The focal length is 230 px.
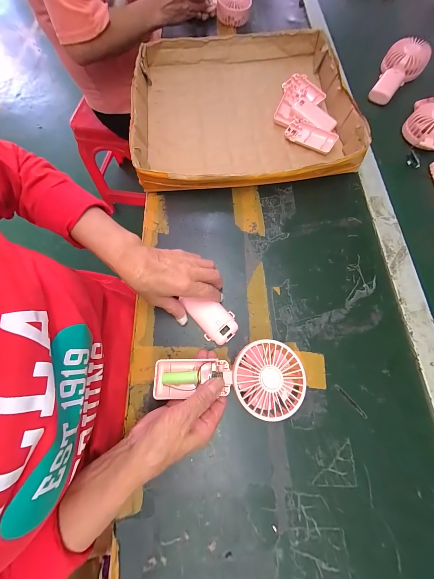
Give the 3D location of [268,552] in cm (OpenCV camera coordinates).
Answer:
(5.6, 28.2, 29.9)

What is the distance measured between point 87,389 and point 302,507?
0.28 m

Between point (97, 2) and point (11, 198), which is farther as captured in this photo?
point (97, 2)

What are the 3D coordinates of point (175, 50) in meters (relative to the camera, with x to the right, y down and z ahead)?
(-0.091, -0.524, 0.443)

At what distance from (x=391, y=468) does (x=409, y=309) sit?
0.672 feet

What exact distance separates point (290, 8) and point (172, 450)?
101.5cm

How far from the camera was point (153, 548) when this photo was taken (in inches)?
11.75

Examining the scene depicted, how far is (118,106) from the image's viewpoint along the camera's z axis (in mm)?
633

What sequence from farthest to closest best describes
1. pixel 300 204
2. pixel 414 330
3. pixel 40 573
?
1. pixel 300 204
2. pixel 414 330
3. pixel 40 573

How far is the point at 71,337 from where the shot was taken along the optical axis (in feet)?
0.76

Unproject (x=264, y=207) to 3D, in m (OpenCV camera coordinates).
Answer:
(0.086, -0.153, 0.407)

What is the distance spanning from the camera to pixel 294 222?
15.67 inches

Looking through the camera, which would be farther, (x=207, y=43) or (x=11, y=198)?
(x=207, y=43)

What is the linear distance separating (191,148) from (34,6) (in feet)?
1.57

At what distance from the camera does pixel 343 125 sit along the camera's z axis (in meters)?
0.41

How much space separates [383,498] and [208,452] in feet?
0.69

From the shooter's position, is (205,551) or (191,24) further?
(191,24)

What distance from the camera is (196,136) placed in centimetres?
44.4

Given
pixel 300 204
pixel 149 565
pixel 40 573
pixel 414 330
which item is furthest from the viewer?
pixel 300 204

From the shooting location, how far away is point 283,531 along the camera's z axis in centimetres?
30.5

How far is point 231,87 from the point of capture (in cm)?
46.0

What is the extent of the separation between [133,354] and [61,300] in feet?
0.48

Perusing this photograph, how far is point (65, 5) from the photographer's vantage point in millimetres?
354
